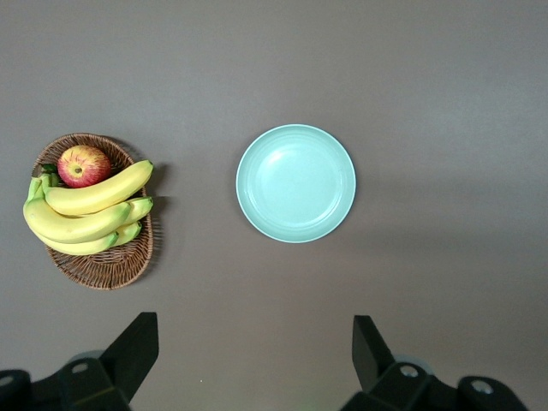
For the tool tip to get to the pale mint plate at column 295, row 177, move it 4 centimetres to the right, 8 centimetres up and 41 centimetres forward.
